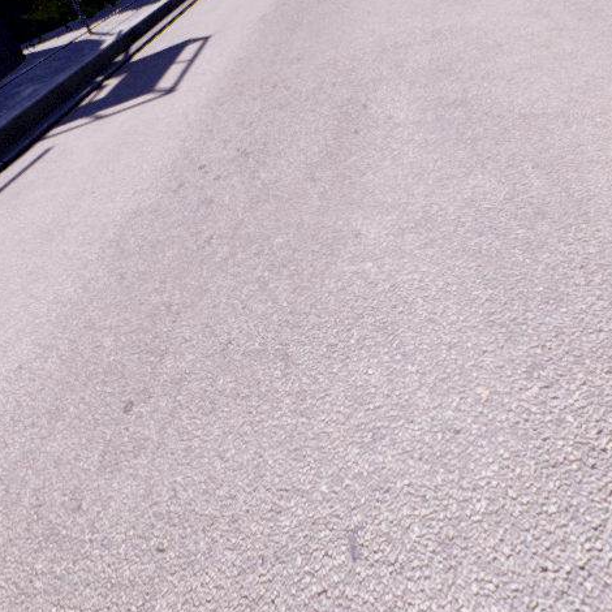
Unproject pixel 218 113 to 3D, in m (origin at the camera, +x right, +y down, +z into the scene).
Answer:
(-0.77, -1.66, 3.67)

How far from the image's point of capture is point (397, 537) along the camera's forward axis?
3.22 ft

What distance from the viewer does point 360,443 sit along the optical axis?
3.85 ft

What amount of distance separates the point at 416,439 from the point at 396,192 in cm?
126

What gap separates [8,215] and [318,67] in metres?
2.96

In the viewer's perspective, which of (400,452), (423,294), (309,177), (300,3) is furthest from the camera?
(300,3)

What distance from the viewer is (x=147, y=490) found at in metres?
1.26

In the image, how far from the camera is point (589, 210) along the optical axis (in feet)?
5.12

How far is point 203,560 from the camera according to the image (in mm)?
1062

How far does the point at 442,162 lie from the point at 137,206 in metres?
1.94

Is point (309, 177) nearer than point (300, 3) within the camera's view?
Yes

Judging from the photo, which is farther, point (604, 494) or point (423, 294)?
point (423, 294)

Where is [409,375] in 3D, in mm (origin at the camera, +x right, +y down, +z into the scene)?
(315, 216, 1285)

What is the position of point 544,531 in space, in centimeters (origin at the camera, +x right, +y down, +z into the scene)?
(52, 50, 91)

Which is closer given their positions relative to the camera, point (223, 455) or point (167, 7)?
point (223, 455)

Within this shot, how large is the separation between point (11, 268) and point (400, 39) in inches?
136

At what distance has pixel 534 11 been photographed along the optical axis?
3070mm

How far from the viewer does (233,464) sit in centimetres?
124

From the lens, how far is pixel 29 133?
208 inches

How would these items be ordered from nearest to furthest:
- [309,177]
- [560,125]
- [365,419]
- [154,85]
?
1. [365,419]
2. [560,125]
3. [309,177]
4. [154,85]

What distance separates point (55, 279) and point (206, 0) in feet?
32.6

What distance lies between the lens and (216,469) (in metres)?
1.24

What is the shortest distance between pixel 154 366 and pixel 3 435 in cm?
68
